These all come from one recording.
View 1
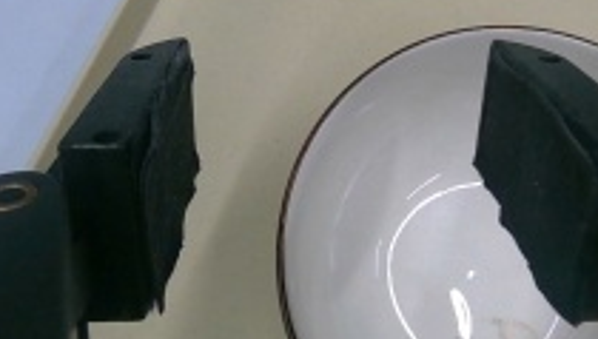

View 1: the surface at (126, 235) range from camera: 3 inches
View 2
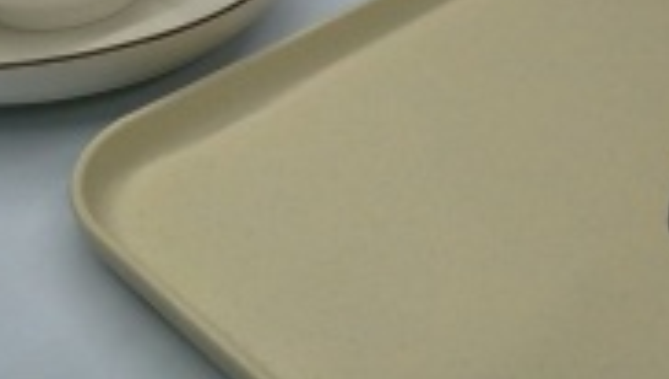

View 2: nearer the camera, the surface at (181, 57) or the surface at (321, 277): The surface at (321, 277)
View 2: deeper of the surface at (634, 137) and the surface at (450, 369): The surface at (634, 137)
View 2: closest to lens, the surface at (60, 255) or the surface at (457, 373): The surface at (457, 373)
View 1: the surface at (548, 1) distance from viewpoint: 9 inches
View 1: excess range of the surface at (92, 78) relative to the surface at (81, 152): 5 inches
